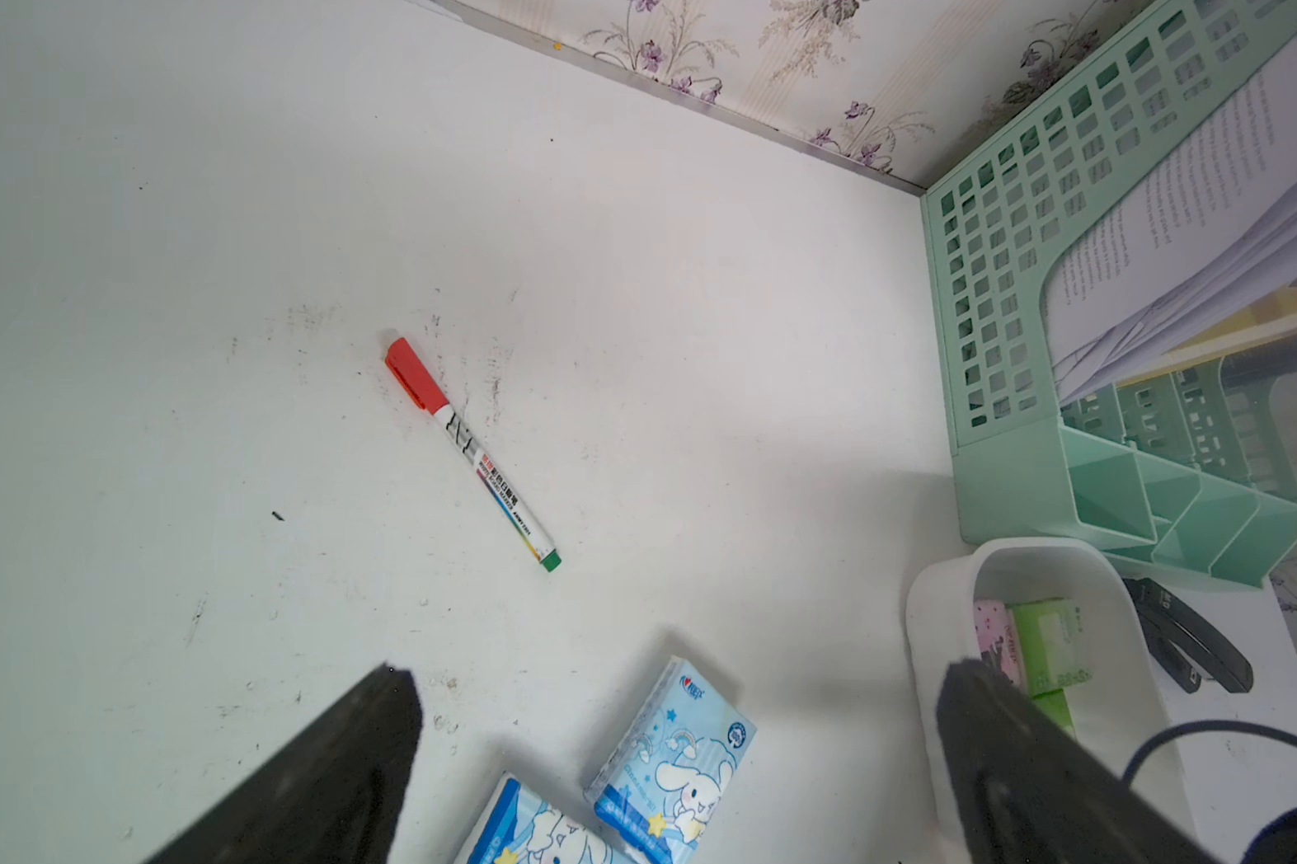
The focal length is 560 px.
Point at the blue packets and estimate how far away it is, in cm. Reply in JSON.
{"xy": [671, 753], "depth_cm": 26.9}
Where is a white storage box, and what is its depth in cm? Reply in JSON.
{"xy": [942, 596], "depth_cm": 35.5}
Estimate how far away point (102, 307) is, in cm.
26.0
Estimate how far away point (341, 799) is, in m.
0.07
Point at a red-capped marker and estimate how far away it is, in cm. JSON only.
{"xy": [470, 452], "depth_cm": 29.6}
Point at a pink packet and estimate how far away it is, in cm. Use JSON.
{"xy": [998, 642], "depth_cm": 36.7}
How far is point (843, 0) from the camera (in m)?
0.44
